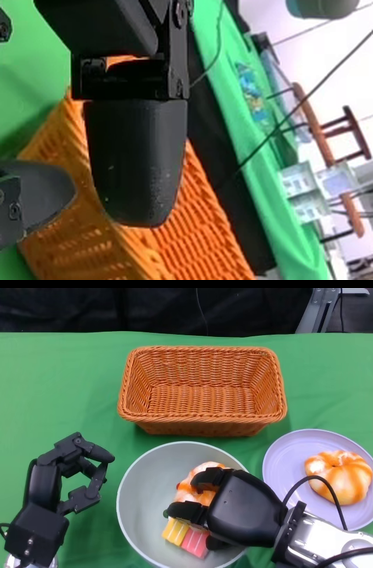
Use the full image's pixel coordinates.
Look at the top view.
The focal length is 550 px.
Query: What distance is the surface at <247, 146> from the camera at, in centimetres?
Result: 95
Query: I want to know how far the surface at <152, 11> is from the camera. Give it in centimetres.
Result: 12
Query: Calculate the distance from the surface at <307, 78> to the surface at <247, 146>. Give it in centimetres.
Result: 109
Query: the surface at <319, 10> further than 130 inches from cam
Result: no
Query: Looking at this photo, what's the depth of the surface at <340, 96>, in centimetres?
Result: 192
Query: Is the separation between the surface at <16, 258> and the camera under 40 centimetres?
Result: yes
